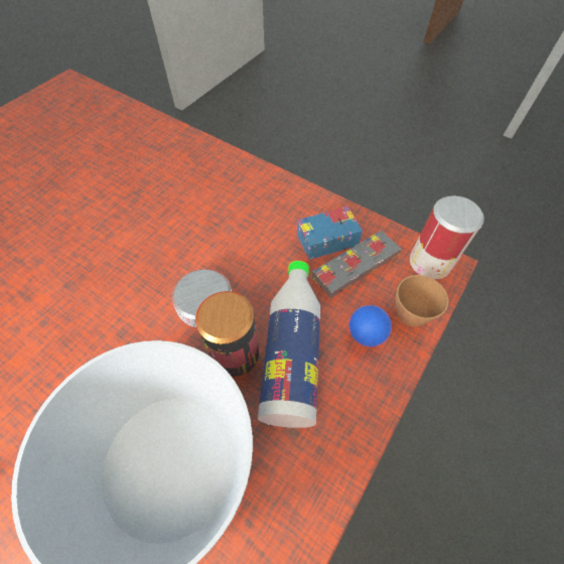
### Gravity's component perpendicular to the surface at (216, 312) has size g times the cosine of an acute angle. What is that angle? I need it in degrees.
0°

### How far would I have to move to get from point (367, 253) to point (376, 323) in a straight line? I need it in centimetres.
14.5 centimeters

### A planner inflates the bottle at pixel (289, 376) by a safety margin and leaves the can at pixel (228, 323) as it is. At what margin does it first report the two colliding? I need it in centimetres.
1.1 centimeters

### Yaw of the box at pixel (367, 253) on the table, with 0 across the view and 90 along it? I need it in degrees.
35°

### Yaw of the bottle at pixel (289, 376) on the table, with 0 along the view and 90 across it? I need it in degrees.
5°

